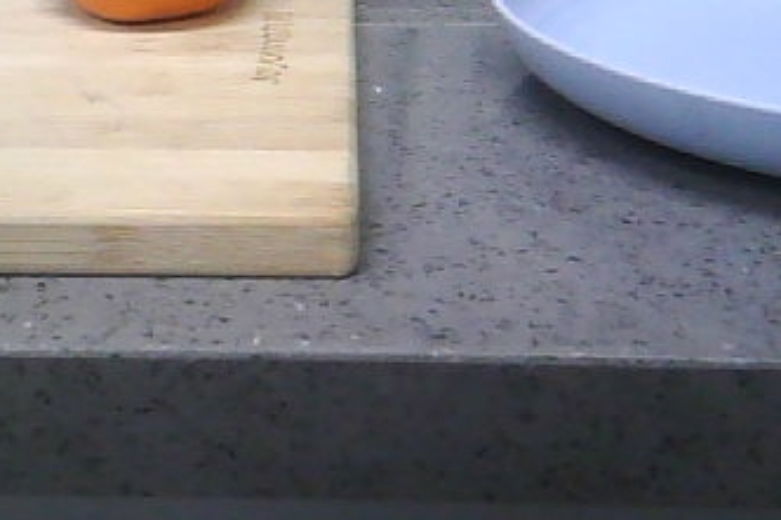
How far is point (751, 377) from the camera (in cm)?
24.5
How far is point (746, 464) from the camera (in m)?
0.254
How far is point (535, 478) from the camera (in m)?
0.256
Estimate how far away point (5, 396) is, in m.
0.250
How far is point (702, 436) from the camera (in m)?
0.251
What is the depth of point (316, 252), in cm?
26.8
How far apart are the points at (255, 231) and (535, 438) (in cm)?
7.8
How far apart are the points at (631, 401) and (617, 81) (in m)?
0.095
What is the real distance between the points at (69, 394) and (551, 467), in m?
0.107
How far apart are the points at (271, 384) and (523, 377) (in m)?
0.054
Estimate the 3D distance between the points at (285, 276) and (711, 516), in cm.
12.2
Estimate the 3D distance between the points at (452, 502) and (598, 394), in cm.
5.7
